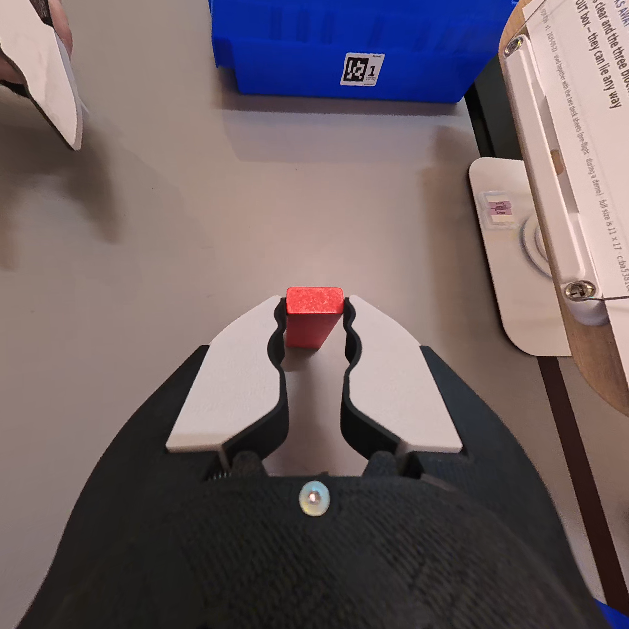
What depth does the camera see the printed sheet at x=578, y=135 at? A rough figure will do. 16 centimeters
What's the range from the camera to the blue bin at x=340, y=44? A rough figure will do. 25 centimeters
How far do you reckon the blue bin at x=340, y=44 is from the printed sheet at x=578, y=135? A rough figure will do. 22 centimeters
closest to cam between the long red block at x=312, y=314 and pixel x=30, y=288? the long red block at x=312, y=314
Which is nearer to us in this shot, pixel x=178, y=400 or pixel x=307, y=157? pixel x=178, y=400
